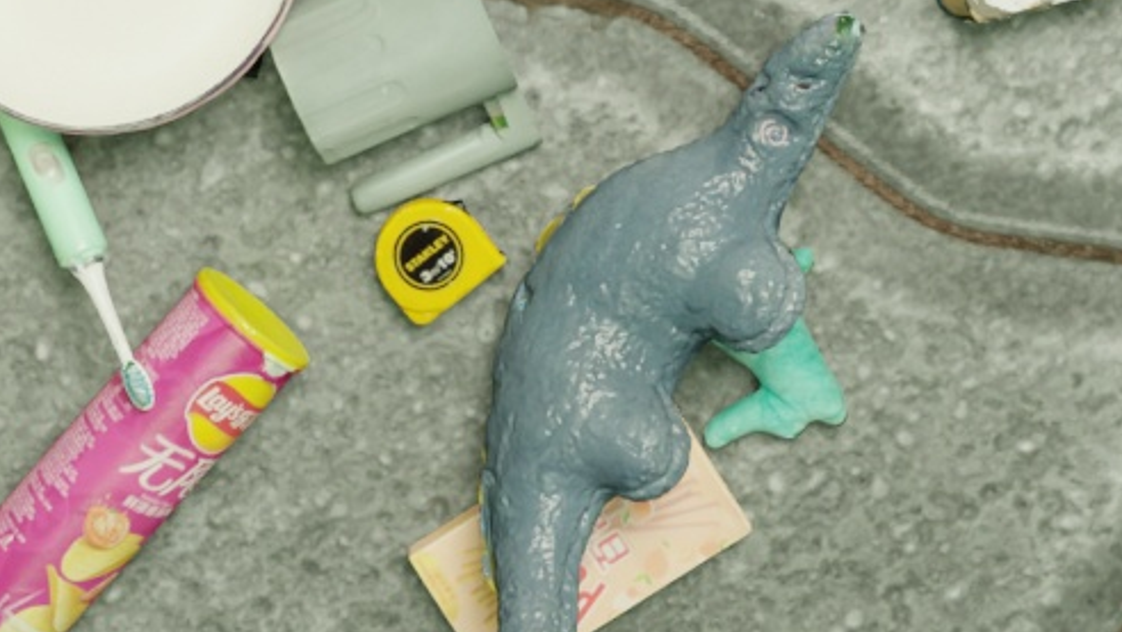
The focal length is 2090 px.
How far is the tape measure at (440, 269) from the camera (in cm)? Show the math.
Opposite edges: (386, 293), (478, 222)
True span ≈ 5.9 cm
Span in the image = √((478 − 386)² + (293 − 222)²) = 116 px
Distance = focal length × true span ÷ span in the image = 2090 × 5.9 ÷ 116 = 106.3 cm
